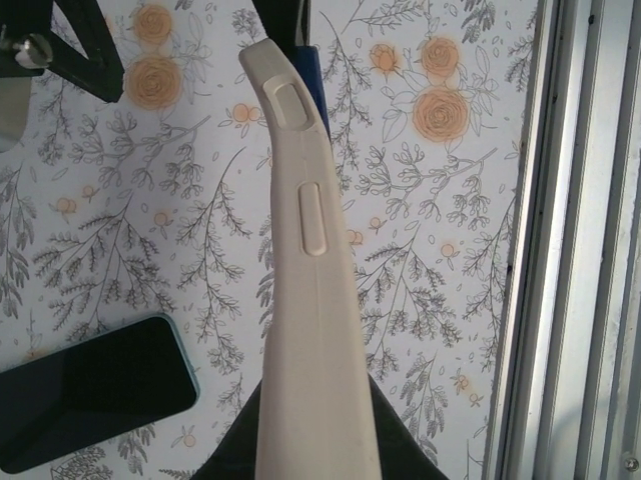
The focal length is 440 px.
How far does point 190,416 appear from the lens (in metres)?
0.305

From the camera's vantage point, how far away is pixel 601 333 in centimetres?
31.2

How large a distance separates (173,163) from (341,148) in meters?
0.118

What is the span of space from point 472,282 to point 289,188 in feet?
0.854

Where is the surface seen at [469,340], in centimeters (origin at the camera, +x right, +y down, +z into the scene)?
(10.6, 7.2, 31.1)

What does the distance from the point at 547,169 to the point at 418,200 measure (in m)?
0.095

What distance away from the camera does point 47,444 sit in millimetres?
293

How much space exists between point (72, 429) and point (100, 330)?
0.070 metres

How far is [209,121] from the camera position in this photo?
0.301 meters

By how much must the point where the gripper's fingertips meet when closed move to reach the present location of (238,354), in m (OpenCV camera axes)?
(-0.057, 0.047, 0.210)

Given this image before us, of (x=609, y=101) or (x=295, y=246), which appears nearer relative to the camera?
(x=295, y=246)

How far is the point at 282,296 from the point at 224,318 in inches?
9.93

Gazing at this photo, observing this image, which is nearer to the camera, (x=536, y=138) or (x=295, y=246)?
(x=295, y=246)

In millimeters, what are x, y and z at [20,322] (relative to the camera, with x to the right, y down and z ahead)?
(-213, 59, 299)

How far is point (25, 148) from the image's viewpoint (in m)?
0.297

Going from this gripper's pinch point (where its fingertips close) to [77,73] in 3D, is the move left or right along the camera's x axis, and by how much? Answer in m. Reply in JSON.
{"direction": "left", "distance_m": 0.093}

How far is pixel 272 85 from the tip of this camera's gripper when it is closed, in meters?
0.074

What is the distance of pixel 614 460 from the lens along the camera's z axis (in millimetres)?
312

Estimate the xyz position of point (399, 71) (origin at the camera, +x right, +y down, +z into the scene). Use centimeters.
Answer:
(5.5, -11.9, 30.6)

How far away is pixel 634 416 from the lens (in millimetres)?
312

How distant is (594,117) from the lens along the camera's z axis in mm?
309

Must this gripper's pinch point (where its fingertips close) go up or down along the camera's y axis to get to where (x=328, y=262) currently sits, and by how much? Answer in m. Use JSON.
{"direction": "up", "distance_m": 0.031}

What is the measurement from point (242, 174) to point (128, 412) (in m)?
0.184

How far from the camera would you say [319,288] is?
0.213 ft
